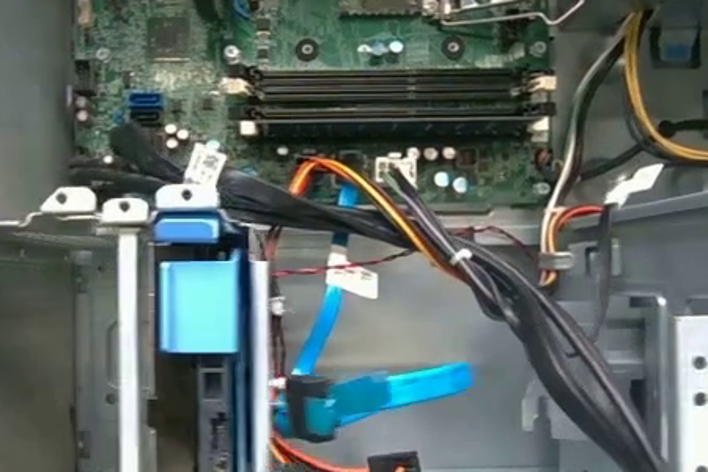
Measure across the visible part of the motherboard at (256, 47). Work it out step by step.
True size ≈ 24.2 cm
Opposite edges: (76, 47), (549, 47)
Size in pixels = 549 − 76 = 473 px
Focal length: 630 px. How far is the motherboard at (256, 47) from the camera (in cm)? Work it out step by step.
Depth = focal length × true size ÷ size in pixels = 630 × 24.2 ÷ 473 = 32.2 cm
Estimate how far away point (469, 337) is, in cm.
33.4
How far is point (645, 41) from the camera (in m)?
0.326
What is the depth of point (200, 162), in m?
0.246
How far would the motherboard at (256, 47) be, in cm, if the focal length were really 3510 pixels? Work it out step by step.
Depth = focal length × true size ÷ size in pixels = 3510 × 24.2 ÷ 473 = 179.6 cm
